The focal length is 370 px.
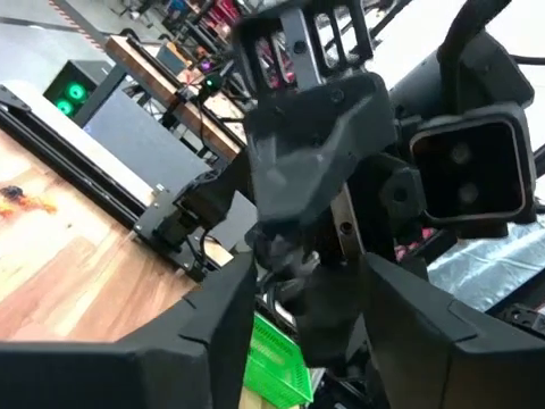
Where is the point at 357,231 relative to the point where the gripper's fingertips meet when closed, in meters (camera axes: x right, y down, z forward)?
(0.027, -0.008, 0.059)

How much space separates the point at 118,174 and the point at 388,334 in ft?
2.444

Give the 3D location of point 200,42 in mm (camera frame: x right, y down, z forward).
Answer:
(-570, -1278, 2915)

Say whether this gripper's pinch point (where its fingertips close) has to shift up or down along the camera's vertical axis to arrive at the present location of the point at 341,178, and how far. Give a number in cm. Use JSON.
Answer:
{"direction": "up", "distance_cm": 2.9}

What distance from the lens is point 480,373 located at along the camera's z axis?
2.07 inches

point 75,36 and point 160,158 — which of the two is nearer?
point 160,158

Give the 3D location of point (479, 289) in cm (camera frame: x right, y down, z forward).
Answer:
(132.1, 54.0, 230.4)

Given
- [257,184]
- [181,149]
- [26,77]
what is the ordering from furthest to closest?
[26,77]
[181,149]
[257,184]

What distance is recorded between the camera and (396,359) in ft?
0.260

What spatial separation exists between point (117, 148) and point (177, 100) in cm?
32.3

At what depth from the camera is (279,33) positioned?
0.165 m

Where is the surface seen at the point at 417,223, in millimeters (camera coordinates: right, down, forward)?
(69, 9, 174)

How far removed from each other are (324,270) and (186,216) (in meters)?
0.525

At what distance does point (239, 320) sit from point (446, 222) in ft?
0.443

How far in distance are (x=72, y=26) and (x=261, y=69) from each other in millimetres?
4352

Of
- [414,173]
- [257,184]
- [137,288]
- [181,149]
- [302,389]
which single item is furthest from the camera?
[181,149]

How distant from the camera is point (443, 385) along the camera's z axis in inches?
2.45

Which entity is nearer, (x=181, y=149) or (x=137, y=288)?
(x=137, y=288)

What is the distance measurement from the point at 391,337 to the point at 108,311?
0.491 metres

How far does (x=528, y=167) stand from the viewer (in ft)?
0.515

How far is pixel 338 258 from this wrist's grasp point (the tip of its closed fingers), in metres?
0.067

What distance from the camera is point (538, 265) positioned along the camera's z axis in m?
2.119

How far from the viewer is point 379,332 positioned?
0.288 ft

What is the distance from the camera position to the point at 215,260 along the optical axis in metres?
0.783

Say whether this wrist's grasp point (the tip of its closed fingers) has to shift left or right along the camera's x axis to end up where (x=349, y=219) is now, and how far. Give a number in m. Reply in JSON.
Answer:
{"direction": "right", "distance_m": 0.023}

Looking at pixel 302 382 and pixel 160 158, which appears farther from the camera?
pixel 160 158

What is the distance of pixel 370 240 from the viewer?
17.1 cm
